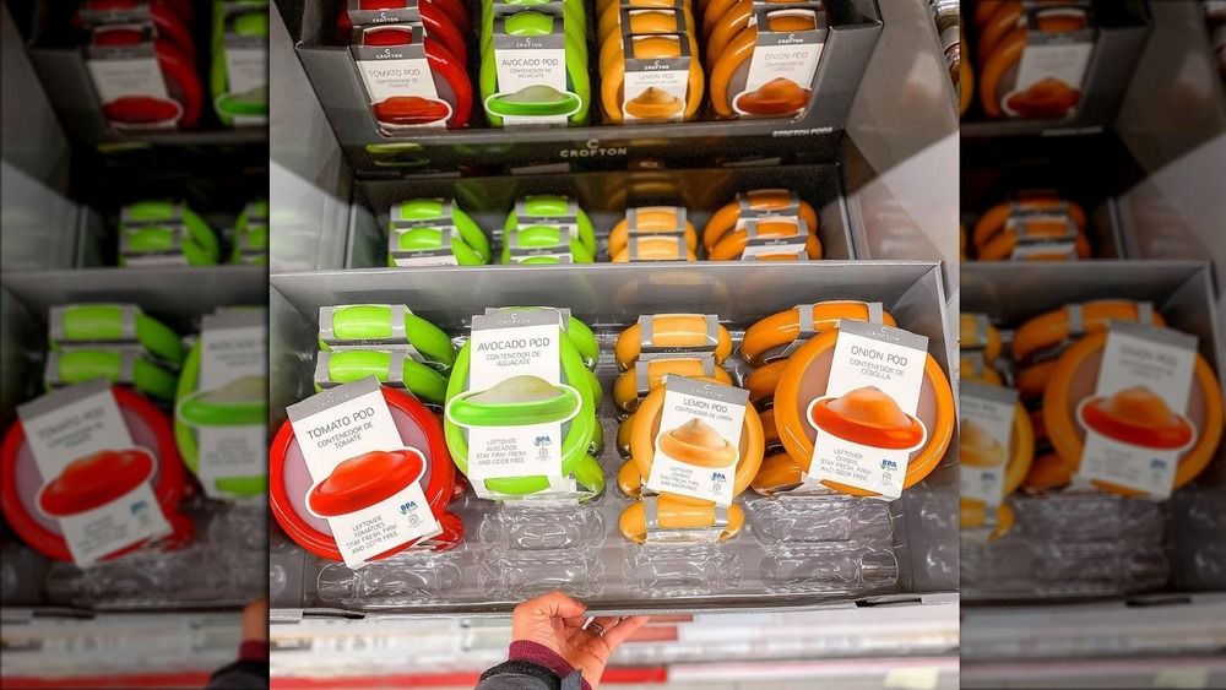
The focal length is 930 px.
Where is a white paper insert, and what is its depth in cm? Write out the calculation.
Position in the image: (354, 438)
Edge pixels: (330, 389), (391, 548)
Apparent size = √((391 - 330)² + (548 - 389)²) = 170 px
Physical size ≈ 10.4 cm
Distance from the camera = focal length × physical size / apparent size = 930 × 10.4 / 170 = 56.9 cm
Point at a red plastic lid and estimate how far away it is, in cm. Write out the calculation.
Position in the image: (300, 478)
Edge pixels: (274, 508), (445, 441)
Apparent size = √((445 - 274)² + (508 - 441)²) = 184 px
Physical size ≈ 11.3 cm
Distance from the camera = focal length × physical size / apparent size = 930 × 11.3 / 184 = 57.1 cm
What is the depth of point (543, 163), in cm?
74.9
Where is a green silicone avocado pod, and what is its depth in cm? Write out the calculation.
Position in the image: (570, 428)
Edge pixels: (445, 432), (595, 411)
Apparent size = √((595 - 445)² + (432 - 411)²) = 151 px
Physical size ≈ 9.1 cm
Distance from the camera = focal length × physical size / apparent size = 930 × 9.1 / 151 = 56.0 cm
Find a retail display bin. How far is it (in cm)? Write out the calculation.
Position in the image: (600, 555)
Edge pixels: (276, 423), (953, 477)
Apparent size = √((953 - 276)² + (477 - 423)²) = 679 px
Physical size ≈ 47.2 cm
Distance from the camera = focal length × physical size / apparent size = 930 × 47.2 / 679 = 64.6 cm
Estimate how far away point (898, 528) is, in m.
0.67
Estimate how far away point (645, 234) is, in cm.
71.1
